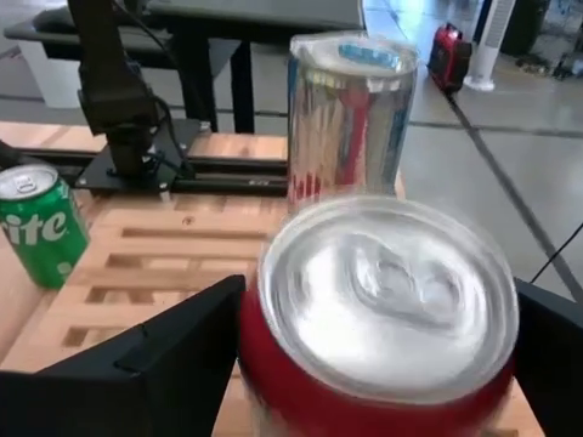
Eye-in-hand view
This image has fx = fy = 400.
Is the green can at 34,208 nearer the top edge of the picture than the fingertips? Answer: Yes
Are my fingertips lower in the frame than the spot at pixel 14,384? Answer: No
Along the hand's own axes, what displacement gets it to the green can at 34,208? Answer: 11.2 inches to the left, 2.2 inches down and 9.5 inches forward
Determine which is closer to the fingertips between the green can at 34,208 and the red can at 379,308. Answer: The red can
